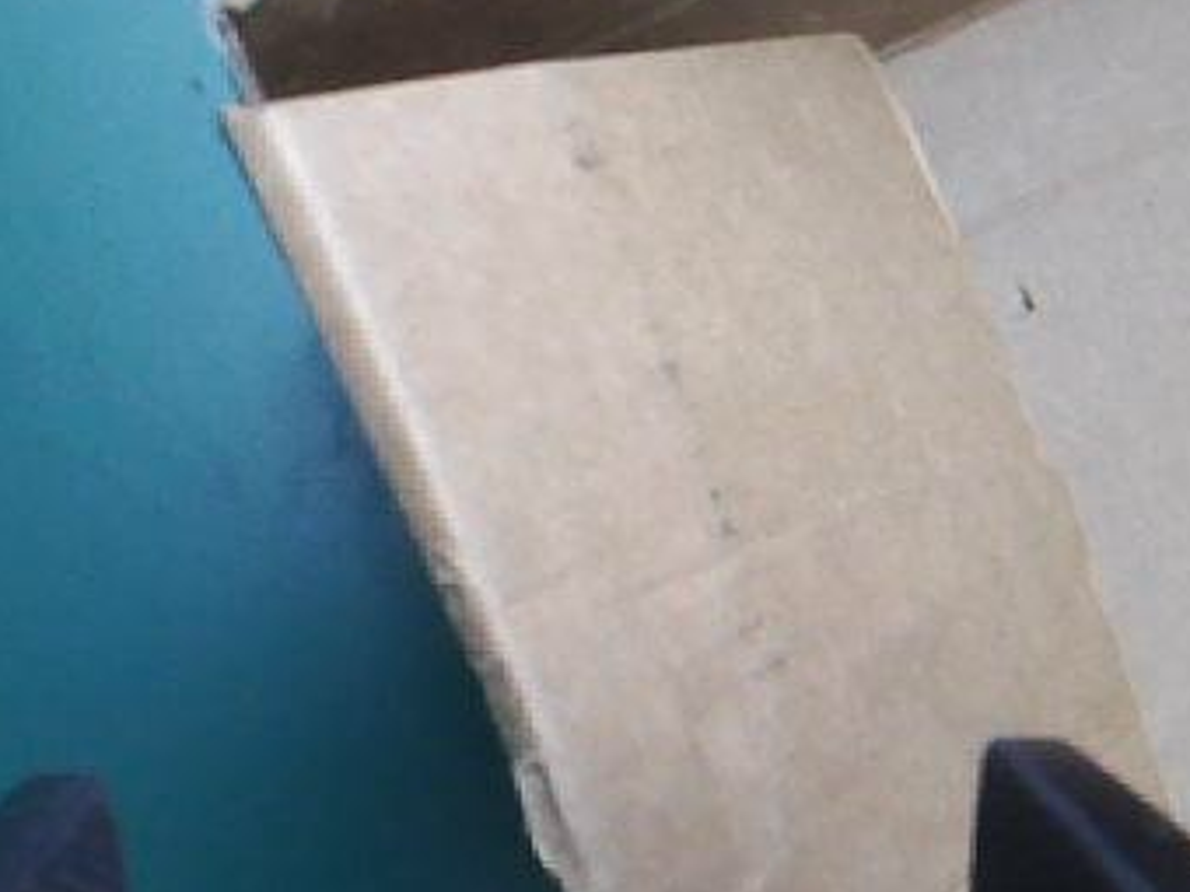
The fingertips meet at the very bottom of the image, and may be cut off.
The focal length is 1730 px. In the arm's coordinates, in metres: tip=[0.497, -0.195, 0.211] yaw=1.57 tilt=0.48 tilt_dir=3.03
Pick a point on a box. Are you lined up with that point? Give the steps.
Box: pixel (967, 208)
Going straight down, the gripper lands at: (551, 882)
Offset right in the picture ≈ 0.064 m
Offset up in the picture ≈ 0.072 m
Picture right, in the arm's axes = (cos(yaw), sin(yaw)) = (cos(1.57), sin(1.57)) = (0.001, 1.000)
Picture up, in the arm's axes = (-sin(yaw), cos(yaw)) = (-1.000, 0.001)
Move = offset right × picture right + offset up × picture up = 0.064 × (0.001, 1.000) + 0.072 × (-1.000, 0.001) = (-0.072, 0.064) m
Target = tip + move = (0.497, -0.195) + (-0.072, 0.064) = (0.425, -0.131) m
Distance to move = √((-0.072)² + 0.064²) = 0.096 m
Lined up (within 0.02 m)? 0.096 ≥ 0.02, so no
